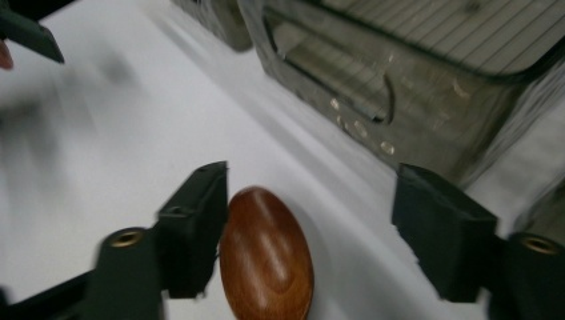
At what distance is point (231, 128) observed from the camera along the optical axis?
190 mm

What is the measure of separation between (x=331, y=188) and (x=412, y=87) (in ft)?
0.225

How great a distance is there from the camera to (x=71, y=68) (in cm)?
29.4

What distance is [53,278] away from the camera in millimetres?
165

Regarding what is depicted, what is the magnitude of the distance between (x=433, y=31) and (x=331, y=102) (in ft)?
0.326

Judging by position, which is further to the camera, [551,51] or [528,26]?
[528,26]

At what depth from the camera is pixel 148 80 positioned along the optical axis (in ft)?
0.806

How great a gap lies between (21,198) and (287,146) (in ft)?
0.657

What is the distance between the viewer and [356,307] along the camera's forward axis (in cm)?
11.8

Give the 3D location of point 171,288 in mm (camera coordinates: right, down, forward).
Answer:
(-25, 29, 64)

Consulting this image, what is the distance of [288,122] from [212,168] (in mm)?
97

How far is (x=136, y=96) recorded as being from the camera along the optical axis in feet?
0.781

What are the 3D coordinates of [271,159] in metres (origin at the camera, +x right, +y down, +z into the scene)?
(-0.006, 0.000, 0.168)

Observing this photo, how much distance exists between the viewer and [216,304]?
0.133 m

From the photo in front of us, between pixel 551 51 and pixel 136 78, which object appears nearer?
pixel 551 51

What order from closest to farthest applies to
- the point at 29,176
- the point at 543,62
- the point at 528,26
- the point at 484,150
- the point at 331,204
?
the point at 543,62 < the point at 484,150 < the point at 331,204 < the point at 528,26 < the point at 29,176

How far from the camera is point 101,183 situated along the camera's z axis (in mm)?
195

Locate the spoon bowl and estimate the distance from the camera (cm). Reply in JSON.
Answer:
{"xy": [267, 260], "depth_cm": 11.8}
